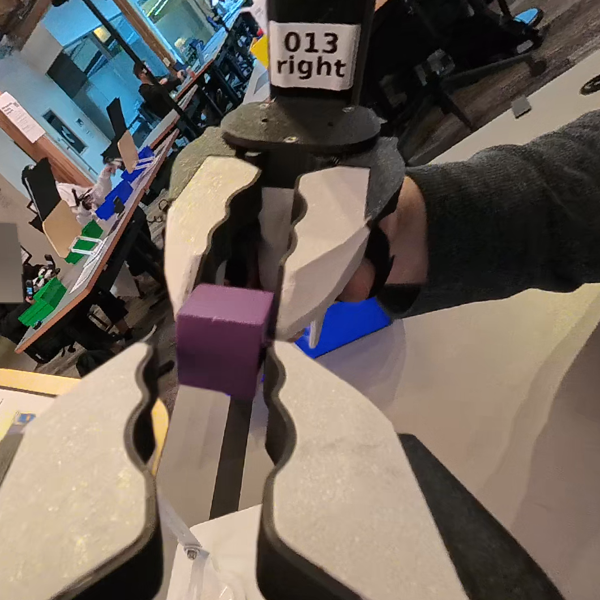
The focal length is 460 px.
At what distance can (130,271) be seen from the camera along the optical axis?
3763mm

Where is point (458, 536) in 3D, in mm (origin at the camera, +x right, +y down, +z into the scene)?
(24, 38, 72)

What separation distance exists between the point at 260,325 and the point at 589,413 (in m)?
0.35

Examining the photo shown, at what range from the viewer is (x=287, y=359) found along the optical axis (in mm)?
116

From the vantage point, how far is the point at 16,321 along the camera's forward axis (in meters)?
2.66

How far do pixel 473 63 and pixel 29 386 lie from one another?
8.879ft

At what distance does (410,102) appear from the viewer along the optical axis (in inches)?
103.97

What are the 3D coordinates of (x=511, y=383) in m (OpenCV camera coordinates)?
(0.178, 0.080, 0.435)

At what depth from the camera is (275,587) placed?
0.07 meters

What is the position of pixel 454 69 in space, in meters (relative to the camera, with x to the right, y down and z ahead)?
(0.699, -1.066, 2.686)

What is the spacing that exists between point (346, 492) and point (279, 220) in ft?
0.55

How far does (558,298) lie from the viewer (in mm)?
476

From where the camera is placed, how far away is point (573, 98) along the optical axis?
0.70 m

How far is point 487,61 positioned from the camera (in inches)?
102.67

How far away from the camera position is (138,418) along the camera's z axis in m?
0.09
